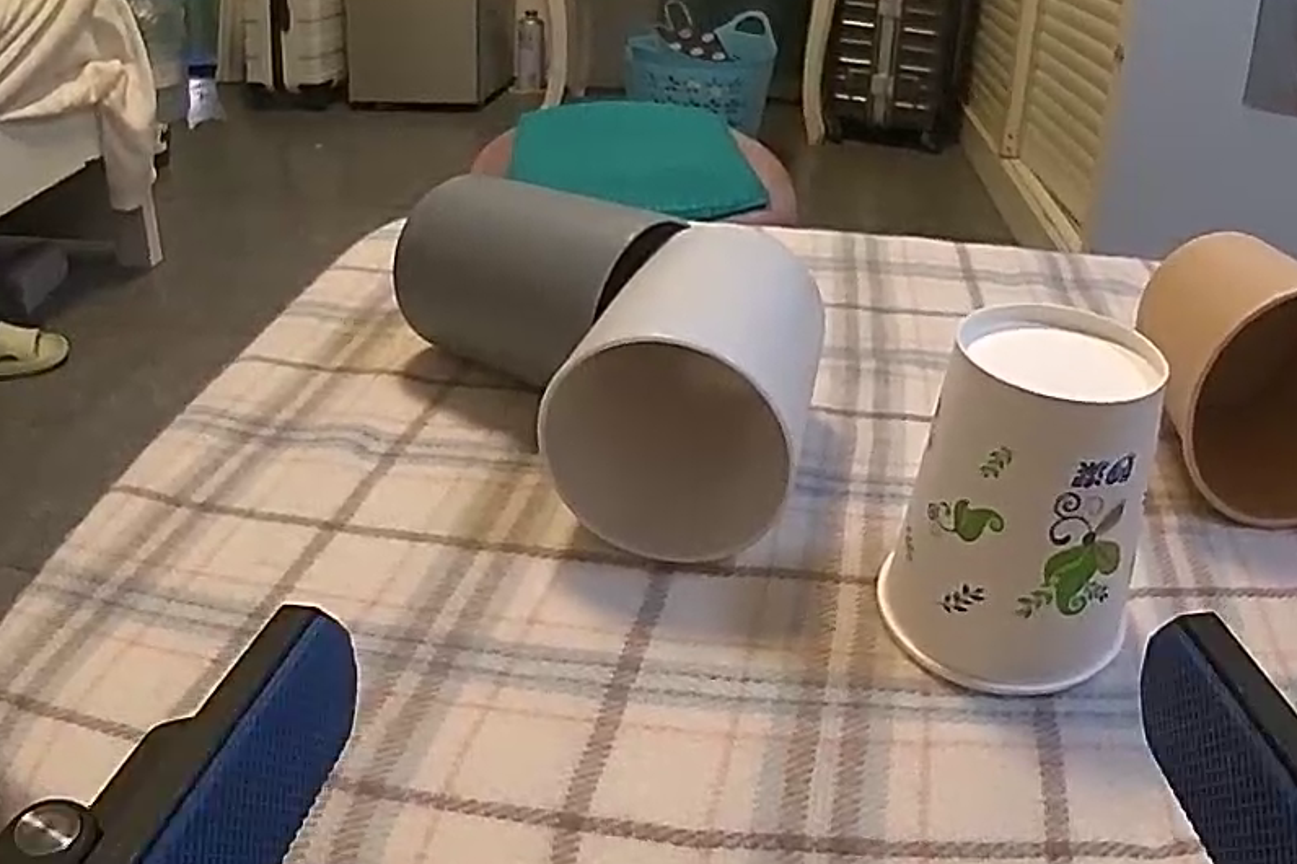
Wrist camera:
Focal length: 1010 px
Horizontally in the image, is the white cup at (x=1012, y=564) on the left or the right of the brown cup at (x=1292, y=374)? Left.
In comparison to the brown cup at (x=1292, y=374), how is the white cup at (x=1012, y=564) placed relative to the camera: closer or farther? Closer.
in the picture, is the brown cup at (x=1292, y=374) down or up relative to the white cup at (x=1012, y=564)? Up.
